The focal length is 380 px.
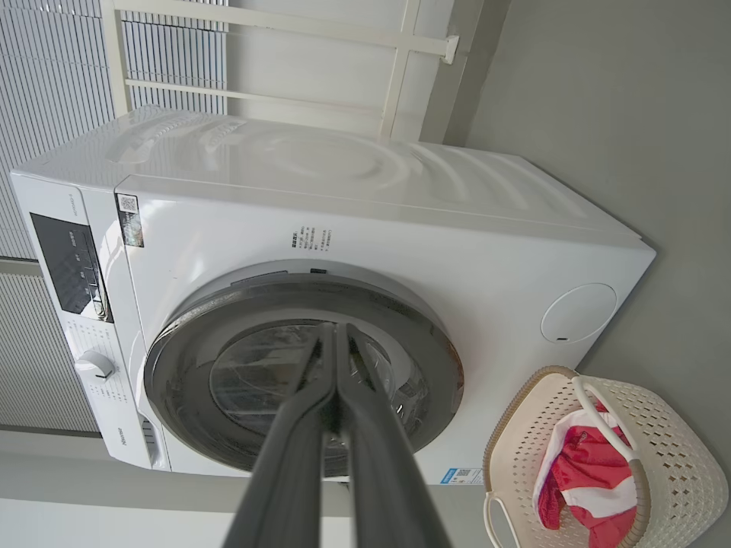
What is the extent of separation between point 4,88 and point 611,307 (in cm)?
156.8

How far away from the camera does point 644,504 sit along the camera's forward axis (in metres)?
0.363

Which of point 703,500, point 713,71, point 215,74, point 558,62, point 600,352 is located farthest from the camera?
point 215,74

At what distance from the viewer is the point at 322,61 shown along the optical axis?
1.179 m

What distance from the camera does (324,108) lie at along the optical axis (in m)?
1.250

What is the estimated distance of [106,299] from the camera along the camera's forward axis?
0.477m

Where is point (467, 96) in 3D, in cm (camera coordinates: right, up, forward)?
(28.3, 50.4, 113.9)

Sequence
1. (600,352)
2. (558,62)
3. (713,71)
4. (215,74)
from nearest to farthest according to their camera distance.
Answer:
1. (713,71)
2. (600,352)
3. (558,62)
4. (215,74)

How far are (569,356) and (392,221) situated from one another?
0.390 meters

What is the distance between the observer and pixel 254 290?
44.0 centimetres

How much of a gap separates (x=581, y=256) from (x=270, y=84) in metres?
1.044

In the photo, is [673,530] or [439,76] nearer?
[673,530]

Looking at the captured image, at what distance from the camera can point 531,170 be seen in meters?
0.780

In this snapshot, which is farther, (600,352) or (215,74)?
(215,74)

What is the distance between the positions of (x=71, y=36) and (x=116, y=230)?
0.941 m

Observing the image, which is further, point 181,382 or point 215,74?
point 215,74

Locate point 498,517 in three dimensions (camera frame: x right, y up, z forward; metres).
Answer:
(0.214, -0.393, 0.592)

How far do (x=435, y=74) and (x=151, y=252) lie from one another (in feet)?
3.595

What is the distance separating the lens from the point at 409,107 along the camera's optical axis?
1.262 metres

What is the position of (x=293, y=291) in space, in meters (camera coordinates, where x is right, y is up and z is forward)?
(-0.088, -0.021, 0.443)

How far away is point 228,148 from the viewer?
1.910 ft

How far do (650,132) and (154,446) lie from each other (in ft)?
3.116

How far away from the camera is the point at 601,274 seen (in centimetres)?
55.1
